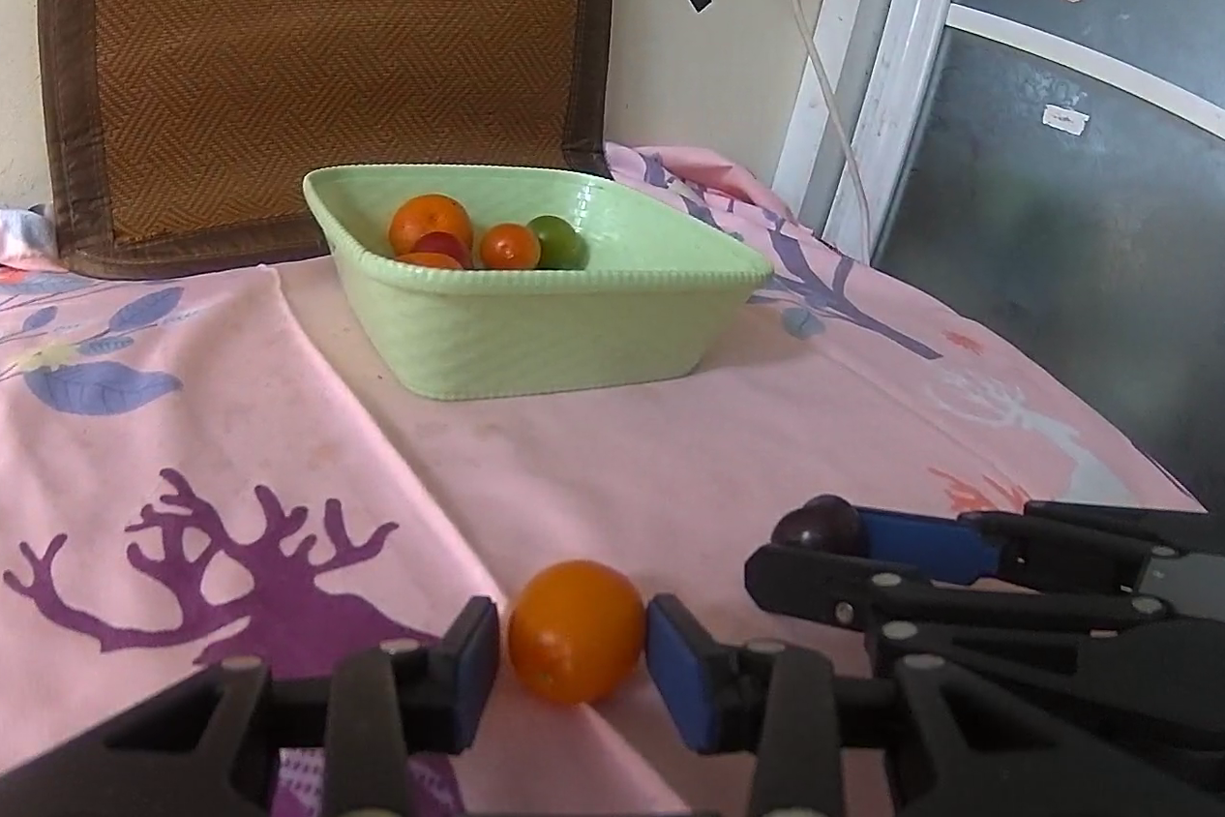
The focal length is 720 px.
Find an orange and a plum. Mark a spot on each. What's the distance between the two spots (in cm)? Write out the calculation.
Orange: at (577, 631), depth ≈ 14.2 cm
Plum: at (818, 522), depth ≈ 19.7 cm
Offset across the image ≈ 7.0 cm
Depth offset = 19.7 − 14.2 = 5.5 cm
Total distance = √(offset across the image² + depth offset²) = √(7.0² + 5.5²) = 8.9 cm
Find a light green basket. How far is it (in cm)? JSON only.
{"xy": [524, 343], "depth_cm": 24.4}
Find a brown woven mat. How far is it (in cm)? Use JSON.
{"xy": [322, 13], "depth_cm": 36.0}
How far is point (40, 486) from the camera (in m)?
0.17
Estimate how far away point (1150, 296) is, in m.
0.43
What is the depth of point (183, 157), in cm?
36.4
